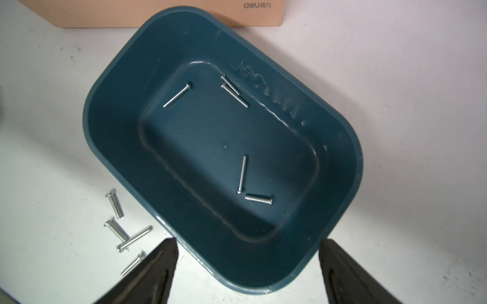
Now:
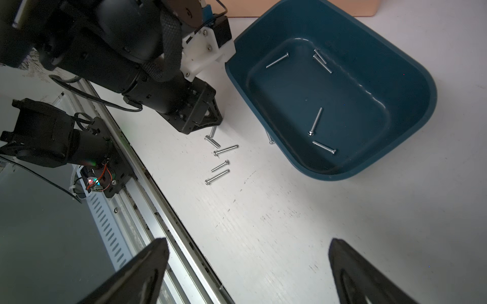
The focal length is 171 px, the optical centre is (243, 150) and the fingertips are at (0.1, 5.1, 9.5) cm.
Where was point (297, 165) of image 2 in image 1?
[226, 281]
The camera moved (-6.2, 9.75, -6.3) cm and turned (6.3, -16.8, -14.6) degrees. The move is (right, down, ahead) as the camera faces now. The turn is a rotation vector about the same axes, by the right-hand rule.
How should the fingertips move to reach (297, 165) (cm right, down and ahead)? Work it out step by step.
In image 1: (226, 281)
Lens distortion: small
Without the rotation = (226, 281) rotated by (-6.3, 16.8, 14.6) degrees = (239, 308)
Shift in y = 308 - 165 = 143 px
Pixels from centre = 308 - 150 = 158 px
Depth = (focal length * move down - pixels from centre * move ahead) / shift = (171 * 9.75 - 158 * (-6.3)) / 143 = (1667.25 - (-995.4)) / 143 = 2662.65 / 143 = 18.6 cm
Right of the camera: about 5.8 cm
Down from the camera: about 1.4 cm
From the fingertips = (right, down, depth) - fingertips = (5.8, 1.4, 18.6) - (0.1, 5.1, 9.5) = (5.7, -3.7, 9.1) cm
Between the fingers? no
